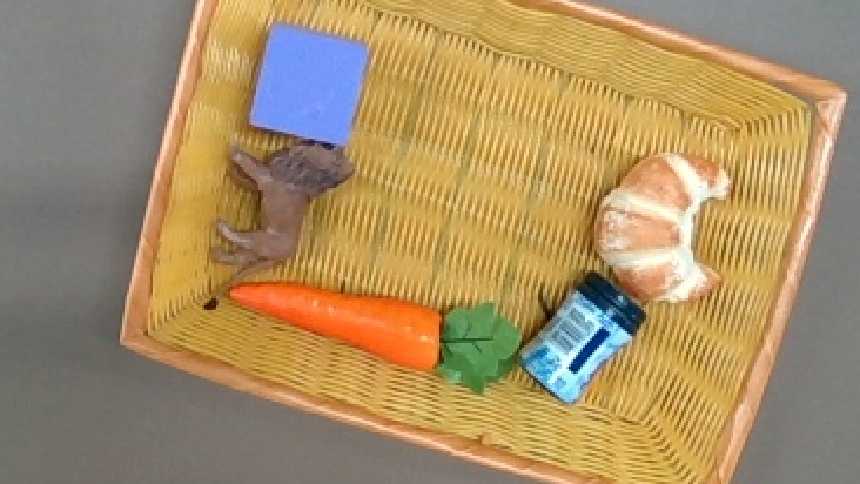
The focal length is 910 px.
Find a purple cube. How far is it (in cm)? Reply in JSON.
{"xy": [311, 71], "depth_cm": 52.9}
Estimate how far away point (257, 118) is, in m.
0.532
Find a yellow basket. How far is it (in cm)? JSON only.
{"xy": [515, 95], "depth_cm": 59.2}
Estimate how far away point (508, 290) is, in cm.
60.5
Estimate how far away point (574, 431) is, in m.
0.588
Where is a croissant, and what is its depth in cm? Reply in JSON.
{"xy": [647, 217], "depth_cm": 56.0}
